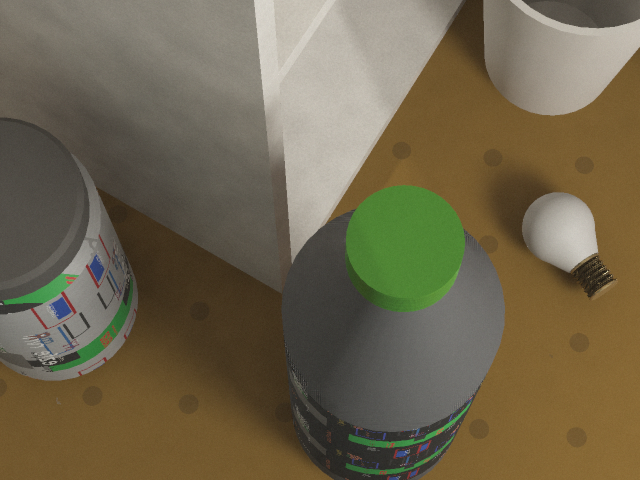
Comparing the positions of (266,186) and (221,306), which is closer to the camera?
(266,186)

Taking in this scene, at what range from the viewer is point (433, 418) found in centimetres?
40.9

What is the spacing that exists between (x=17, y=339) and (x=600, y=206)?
0.24 metres

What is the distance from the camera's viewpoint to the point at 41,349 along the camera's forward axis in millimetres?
497

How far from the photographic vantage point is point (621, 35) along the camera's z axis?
1.616 ft

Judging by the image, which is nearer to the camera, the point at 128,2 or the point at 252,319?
the point at 128,2

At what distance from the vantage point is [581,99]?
1.865 ft

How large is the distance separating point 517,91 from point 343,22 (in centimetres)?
8.1

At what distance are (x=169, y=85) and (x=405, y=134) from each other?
189 mm

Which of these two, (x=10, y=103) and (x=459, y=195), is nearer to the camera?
(x=10, y=103)

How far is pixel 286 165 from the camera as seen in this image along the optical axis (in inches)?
22.44

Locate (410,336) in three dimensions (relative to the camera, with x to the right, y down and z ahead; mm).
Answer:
(24, 26, 372)

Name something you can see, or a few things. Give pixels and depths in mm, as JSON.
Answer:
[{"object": "bottle", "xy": [388, 335], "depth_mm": 372}]

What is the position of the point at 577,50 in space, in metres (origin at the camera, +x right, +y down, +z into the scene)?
(0.094, -0.069, 0.505)

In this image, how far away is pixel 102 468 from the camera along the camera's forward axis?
0.54 m

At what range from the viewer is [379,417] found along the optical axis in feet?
1.31

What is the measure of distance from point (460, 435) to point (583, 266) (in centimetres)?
8.2

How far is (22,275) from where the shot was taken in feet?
1.42
